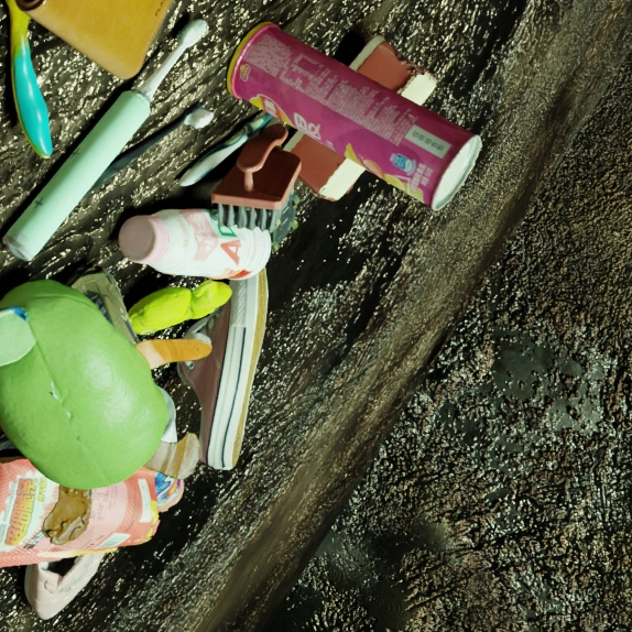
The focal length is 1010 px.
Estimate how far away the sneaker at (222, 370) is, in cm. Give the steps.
Edges: (260, 271), (219, 470)
Real span parallel to the image plane: about 22.2 cm
Apparent span = sqrt((260 - 219)^2 + (470 - 271)^2) = 203 px
Depth = focal length * real span / apparent span = 1010 * 22.2 / 203 = 110.5 cm
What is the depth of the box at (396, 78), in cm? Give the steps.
Edges: (407, 59), (305, 185)
Real span parallel to the image plane: about 16.9 cm
Apparent span = sqrt((407 - 305)^2 + (185 - 59)^2) = 162 px
Depth = focal length * real span / apparent span = 1010 * 16.9 / 162 = 105.4 cm
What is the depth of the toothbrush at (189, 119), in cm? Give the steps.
Edges: (90, 191), (210, 110)
Real span parallel to the image plane: about 11.4 cm
Apparent span = sqrt((210 - 90)^2 + (191 - 110)^2) = 145 px
Depth = focal length * real span / apparent span = 1010 * 11.4 / 145 = 79.4 cm
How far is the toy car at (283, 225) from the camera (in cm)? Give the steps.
Edges: (299, 199), (271, 249)
Real span parallel to the image plane: about 6.2 cm
Apparent span = sqrt((299 - 271)^2 + (249 - 199)^2) = 57 px
Depth = focal length * real span / apparent span = 1010 * 6.2 / 57 = 109.9 cm
